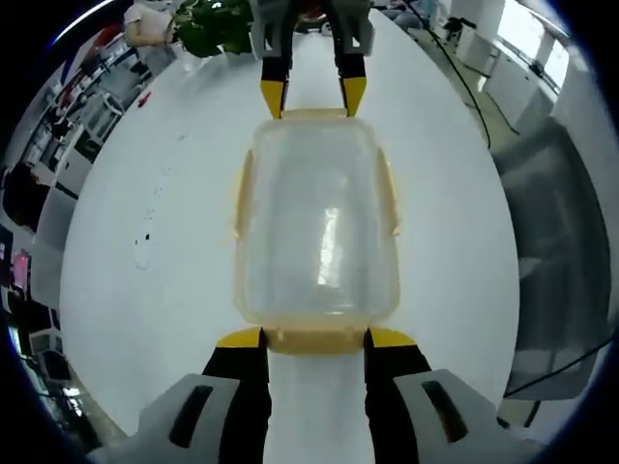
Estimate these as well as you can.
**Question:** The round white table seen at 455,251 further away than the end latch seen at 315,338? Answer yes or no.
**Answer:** yes

